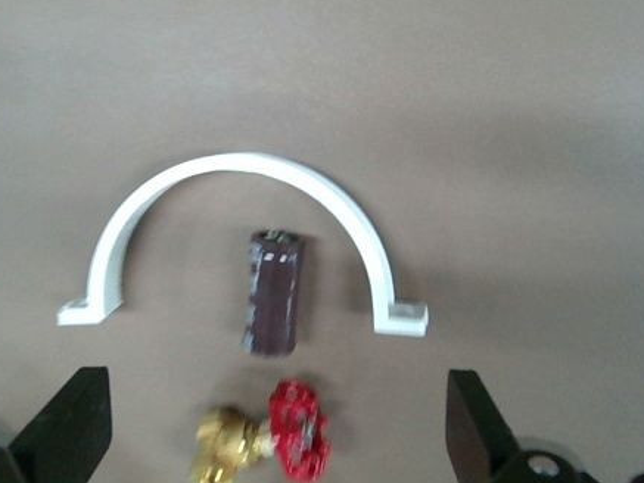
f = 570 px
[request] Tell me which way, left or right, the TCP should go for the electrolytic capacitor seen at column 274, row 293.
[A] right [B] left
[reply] B
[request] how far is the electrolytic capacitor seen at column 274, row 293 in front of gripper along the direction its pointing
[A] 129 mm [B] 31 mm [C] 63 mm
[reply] A
